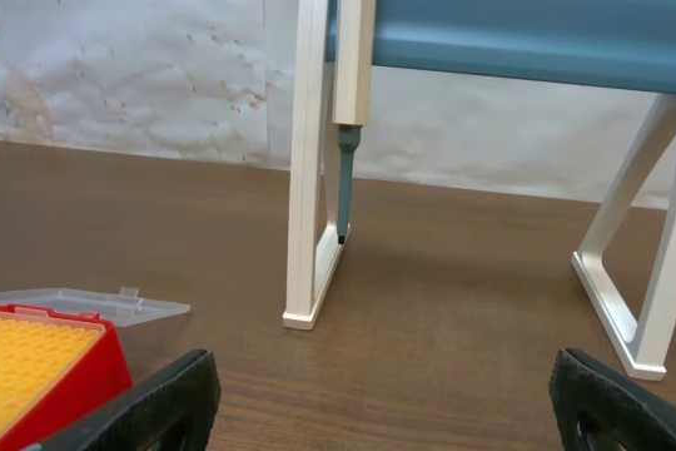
Which way and how far, horizontally and vertically, to line the fingers up with the tip box at pixel (x=38, y=357)? Roughly is fine.
left: 198 millimeters, down: 100 millimeters
Which way and how far, horizontally and vertically, to line the fingers up with the stand at pixel (x=536, y=45)? Roughly is fine.
right: 98 millimeters, up: 51 millimeters
How deep is the tip box at pixel (x=38, y=357) relative to the fingertips, in the gripper's pointing direction? Roughly is fine.
90 millimeters
Robot, how far forward along the tool axis is the stand at pixel (x=536, y=45) from your fingertips? Roughly is fine.
231 millimeters
